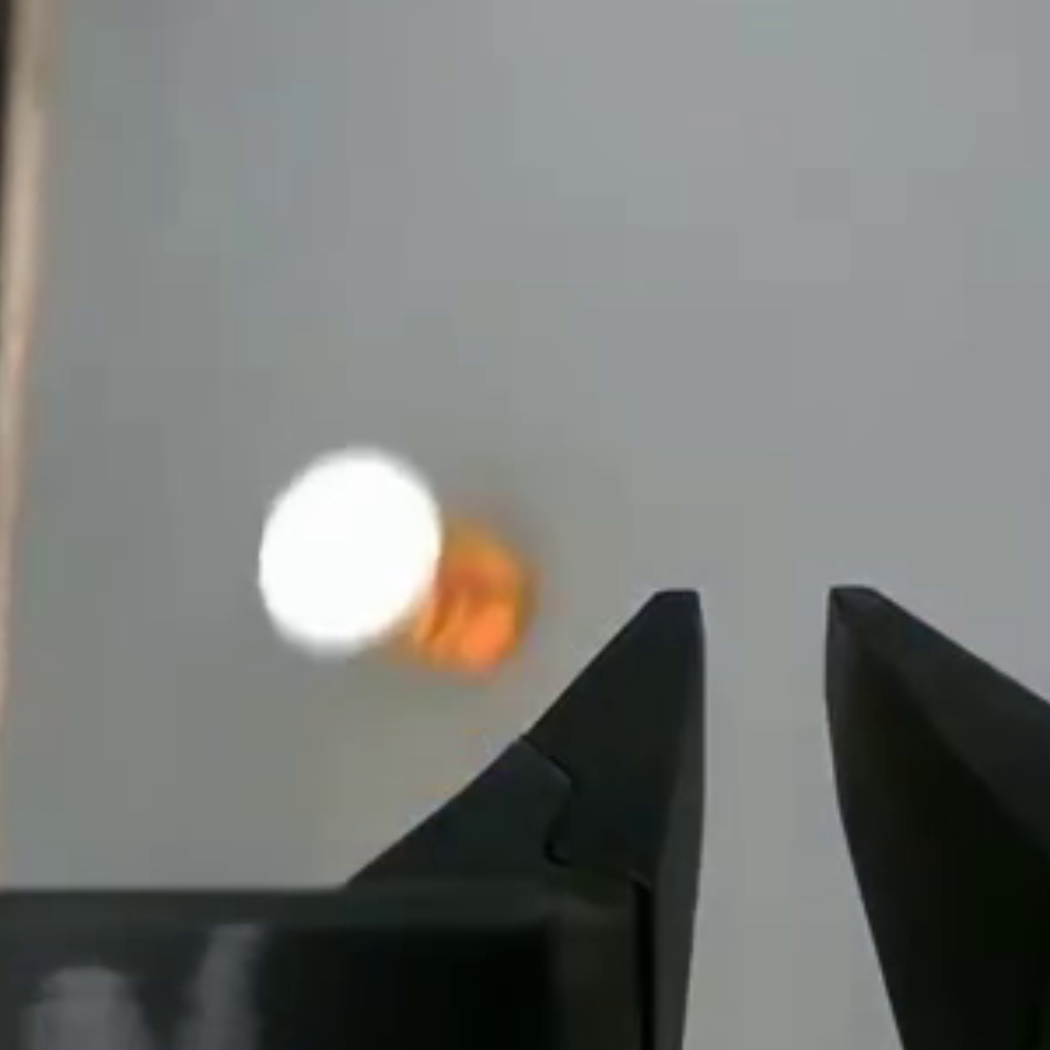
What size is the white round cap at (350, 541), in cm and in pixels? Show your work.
Physical span ≈ 5.2 cm
Opposite edges: (350, 449), (350, 652)
Span in the image = 652 - 449 = 203 px
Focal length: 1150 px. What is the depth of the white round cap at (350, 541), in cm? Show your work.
Distance = focal length · physical span / span in the image = 1150 · 5.2 / 203 = 29.5 cm
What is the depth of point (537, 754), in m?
0.074
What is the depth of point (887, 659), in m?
0.093
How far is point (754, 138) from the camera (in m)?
0.366
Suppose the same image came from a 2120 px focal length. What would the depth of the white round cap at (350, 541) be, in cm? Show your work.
Distance = focal length · physical span / span in the image = 2120 · 5.2 / 203 = 54.3 cm
